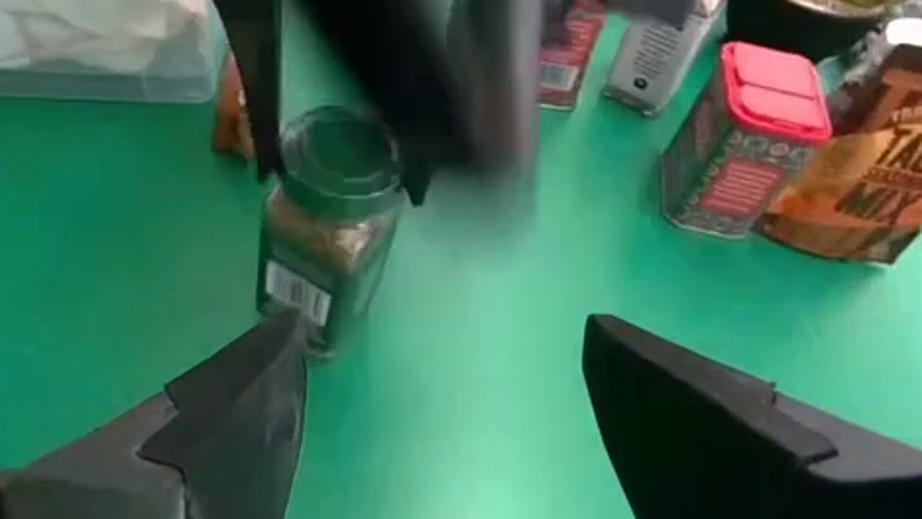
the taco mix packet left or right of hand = right
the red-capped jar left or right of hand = right
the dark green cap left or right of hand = left
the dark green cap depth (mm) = 222
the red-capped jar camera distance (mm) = 302
